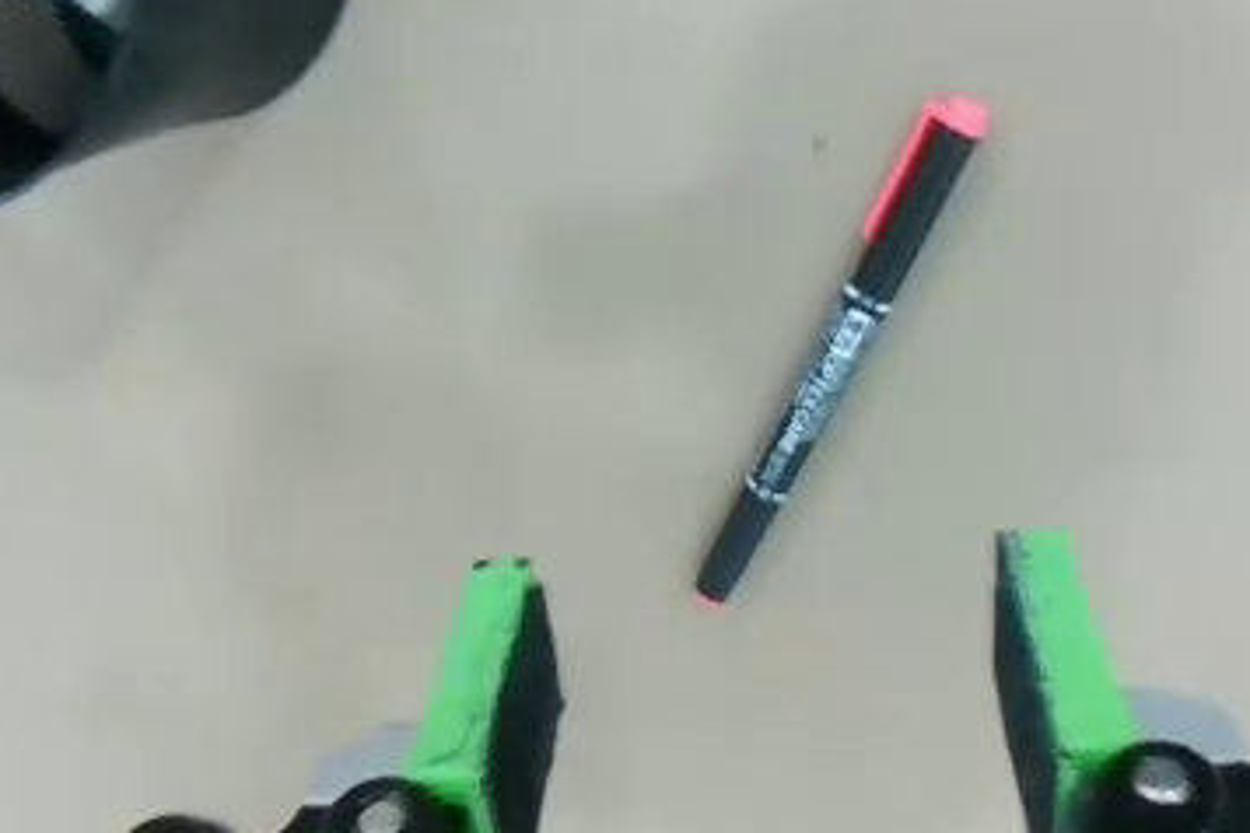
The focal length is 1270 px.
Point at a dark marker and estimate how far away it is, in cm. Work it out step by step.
Location: (842, 358)
Edges: (700, 592), (966, 99)
Apparent size = sqrt((966 - 700)^2 + (592 - 99)^2) = 560 px
True size: about 13.0 cm
Distance = focal length * true size / apparent size = 1270 * 13.0 / 560 = 29.5 cm
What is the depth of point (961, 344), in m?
0.28
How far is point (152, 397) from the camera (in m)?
0.30
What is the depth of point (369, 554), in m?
0.31
